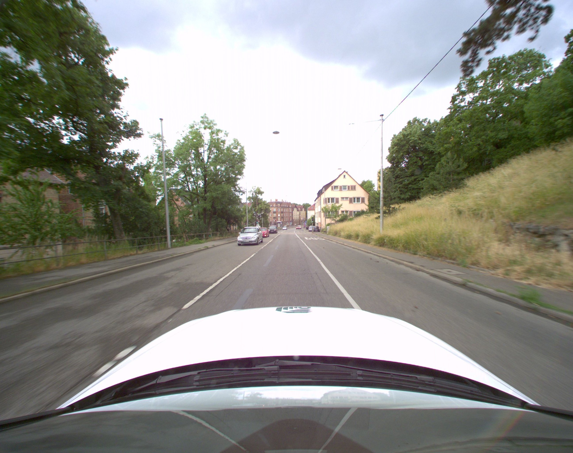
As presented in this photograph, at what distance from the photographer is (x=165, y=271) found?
7936 millimetres

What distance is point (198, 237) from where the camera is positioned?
22.5 metres

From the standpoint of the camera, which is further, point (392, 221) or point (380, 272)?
point (392, 221)

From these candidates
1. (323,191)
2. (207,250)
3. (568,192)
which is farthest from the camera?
(323,191)

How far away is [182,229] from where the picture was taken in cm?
2218

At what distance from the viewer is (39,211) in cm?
1479

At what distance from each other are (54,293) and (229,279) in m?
4.41

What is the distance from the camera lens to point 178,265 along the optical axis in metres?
9.38

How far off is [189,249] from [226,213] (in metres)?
25.9

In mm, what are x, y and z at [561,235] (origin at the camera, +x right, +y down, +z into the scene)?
(8206, 310, 6499)

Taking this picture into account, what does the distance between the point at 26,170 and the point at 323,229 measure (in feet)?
125

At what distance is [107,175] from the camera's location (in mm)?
12484

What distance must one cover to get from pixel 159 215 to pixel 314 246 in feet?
36.8

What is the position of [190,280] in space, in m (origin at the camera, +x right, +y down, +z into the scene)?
(-2.99, 1.63, 6.40)

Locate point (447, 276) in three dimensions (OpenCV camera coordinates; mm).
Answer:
(4525, 1466, 6199)

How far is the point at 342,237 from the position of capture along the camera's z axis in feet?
82.9

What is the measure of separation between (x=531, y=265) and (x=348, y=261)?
5245 millimetres

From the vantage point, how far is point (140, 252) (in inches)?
503

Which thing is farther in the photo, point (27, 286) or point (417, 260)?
point (417, 260)

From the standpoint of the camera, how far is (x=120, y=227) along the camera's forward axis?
40.6 ft

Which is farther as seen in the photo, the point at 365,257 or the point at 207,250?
the point at 207,250

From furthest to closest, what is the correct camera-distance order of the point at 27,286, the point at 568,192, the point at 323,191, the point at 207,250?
the point at 323,191, the point at 207,250, the point at 568,192, the point at 27,286

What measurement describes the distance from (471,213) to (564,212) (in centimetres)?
533
